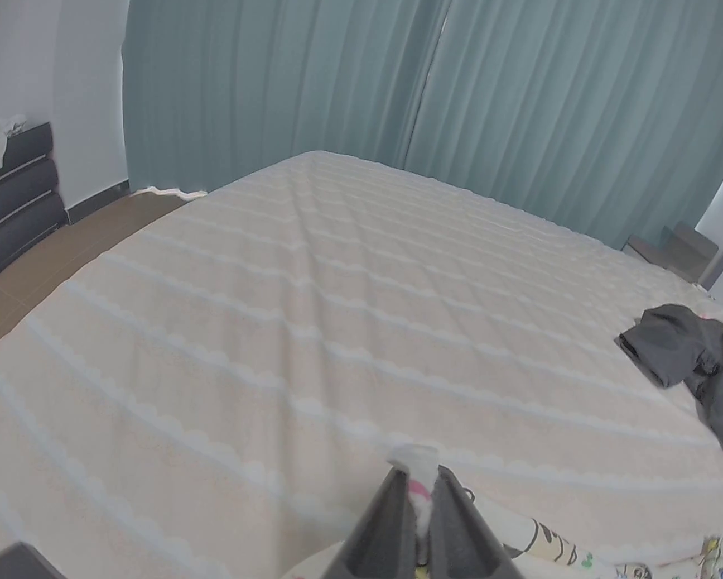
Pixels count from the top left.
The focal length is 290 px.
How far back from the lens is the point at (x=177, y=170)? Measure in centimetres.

155.4 centimetres

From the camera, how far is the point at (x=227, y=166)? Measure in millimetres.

1471 millimetres

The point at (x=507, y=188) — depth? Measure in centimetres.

120.0 centimetres

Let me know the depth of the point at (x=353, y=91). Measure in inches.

44.2 inches

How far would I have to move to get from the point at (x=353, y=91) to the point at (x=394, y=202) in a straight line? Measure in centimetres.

75.4 centimetres

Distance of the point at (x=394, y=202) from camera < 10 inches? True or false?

false

